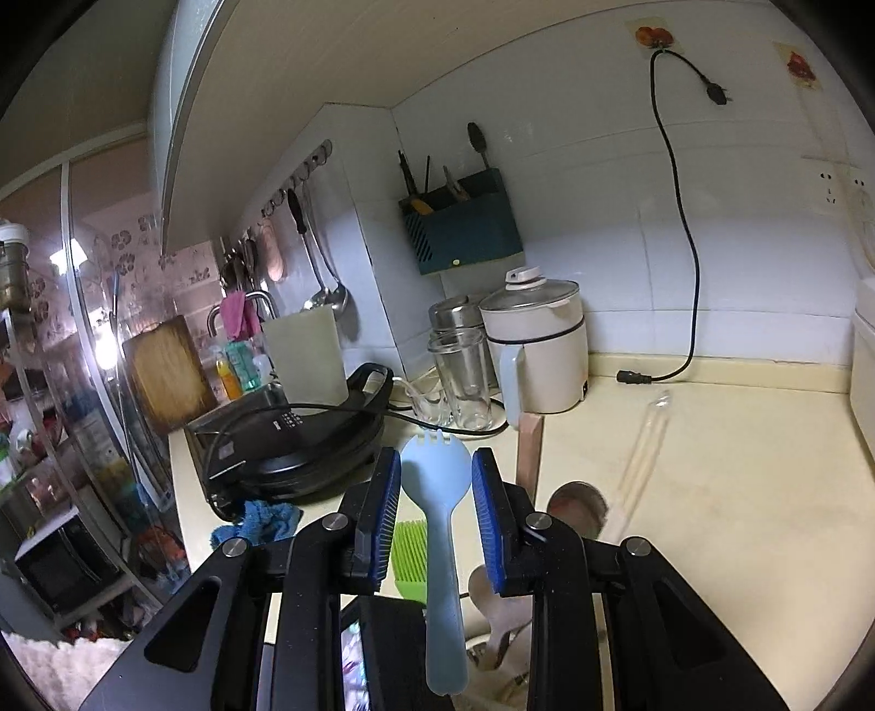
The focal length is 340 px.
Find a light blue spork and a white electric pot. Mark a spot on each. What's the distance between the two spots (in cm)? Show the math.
Light blue spork: at (443, 547), depth ≈ 10.7 cm
White electric pot: at (542, 356), depth ≈ 46.9 cm
Difference across the image ≈ 17.6 cm
Depth difference = 46.9 - 10.7 = 36.2 cm
Distance = sqrt(difference across the image^2 + depth difference^2) = sqrt(17.6^2 + 36.2^2) = 40.3 cm
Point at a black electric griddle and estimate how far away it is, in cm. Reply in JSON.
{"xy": [307, 443], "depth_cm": 43.5}
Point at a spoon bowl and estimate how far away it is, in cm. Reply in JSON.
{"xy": [575, 509], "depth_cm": 11.4}
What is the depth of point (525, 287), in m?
0.485
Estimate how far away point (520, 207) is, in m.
0.545
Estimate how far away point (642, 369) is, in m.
0.509
